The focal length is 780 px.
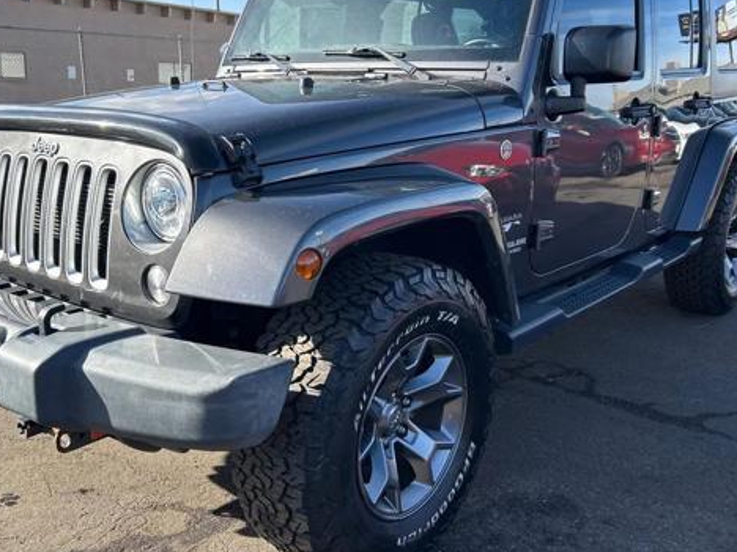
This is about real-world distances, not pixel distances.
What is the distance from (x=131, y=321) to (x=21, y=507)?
1.05 metres

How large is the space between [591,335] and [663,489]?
1898mm

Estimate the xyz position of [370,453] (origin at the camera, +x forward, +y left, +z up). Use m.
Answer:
(2.38, -0.01, -0.54)

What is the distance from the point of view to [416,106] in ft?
8.69

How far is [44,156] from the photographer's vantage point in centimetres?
240

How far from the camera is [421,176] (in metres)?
2.52

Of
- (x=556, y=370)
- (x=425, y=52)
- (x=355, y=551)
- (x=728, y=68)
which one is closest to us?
(x=355, y=551)

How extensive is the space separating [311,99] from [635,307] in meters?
3.66

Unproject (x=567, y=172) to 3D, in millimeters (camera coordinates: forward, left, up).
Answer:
(3345, -846, 443)

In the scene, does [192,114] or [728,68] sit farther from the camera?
[728,68]

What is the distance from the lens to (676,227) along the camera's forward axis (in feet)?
14.9

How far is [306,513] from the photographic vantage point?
6.81ft

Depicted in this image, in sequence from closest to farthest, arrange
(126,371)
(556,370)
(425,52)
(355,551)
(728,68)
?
(126,371) < (355,551) < (425,52) < (556,370) < (728,68)

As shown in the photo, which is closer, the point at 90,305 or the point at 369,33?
the point at 90,305

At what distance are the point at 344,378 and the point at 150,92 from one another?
1571 millimetres

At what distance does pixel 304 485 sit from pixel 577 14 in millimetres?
2332

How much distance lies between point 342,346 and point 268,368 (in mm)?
267

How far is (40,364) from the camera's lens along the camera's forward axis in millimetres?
1885

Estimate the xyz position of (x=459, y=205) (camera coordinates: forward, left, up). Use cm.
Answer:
(247, -28, 22)

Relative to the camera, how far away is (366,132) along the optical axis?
8.09 feet

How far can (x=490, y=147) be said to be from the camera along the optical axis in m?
2.86

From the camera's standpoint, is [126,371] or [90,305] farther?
[90,305]

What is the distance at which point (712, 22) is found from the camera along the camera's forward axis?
4797 millimetres
